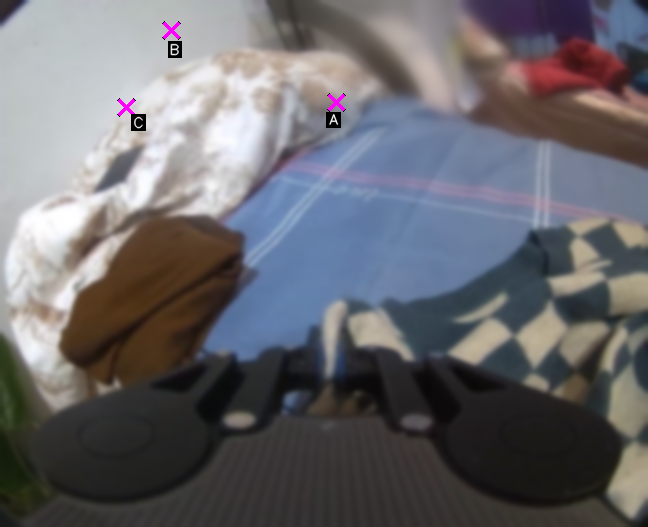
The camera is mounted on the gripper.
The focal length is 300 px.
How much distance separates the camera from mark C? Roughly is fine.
about 494 mm
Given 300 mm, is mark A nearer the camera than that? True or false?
false
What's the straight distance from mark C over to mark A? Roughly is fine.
about 461 mm
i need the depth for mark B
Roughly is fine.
about 499 mm
